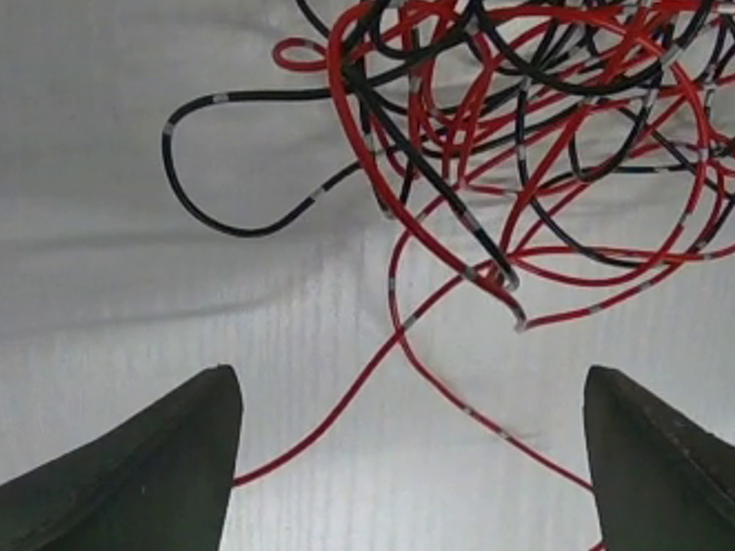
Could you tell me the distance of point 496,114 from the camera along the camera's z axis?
0.181 metres

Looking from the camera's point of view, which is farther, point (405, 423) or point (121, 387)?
point (405, 423)

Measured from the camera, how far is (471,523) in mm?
220

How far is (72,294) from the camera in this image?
0.170 metres

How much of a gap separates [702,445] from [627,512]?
0.067 feet

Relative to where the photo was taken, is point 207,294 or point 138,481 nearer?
point 138,481

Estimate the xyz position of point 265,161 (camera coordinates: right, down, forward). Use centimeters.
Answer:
(-2.1, -2.2, 17.1)

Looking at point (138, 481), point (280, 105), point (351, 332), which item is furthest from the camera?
point (351, 332)

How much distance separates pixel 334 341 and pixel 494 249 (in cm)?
4.1

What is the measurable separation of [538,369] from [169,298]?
89 millimetres

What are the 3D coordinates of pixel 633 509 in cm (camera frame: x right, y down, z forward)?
(3.5, 3.2, 11.5)

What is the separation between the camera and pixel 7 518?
0.084m

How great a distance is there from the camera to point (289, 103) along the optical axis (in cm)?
16.8

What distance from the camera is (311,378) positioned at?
19.2cm

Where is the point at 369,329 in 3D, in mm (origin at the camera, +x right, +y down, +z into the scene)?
(-1, 12, 191)

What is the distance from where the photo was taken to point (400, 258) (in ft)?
0.614

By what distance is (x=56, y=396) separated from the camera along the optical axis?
0.581 ft

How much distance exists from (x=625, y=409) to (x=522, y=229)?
0.254ft

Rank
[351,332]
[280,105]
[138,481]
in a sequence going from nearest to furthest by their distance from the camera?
[138,481]
[280,105]
[351,332]

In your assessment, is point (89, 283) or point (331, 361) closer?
point (89, 283)

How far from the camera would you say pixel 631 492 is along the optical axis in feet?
0.381

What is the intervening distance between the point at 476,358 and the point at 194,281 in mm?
68
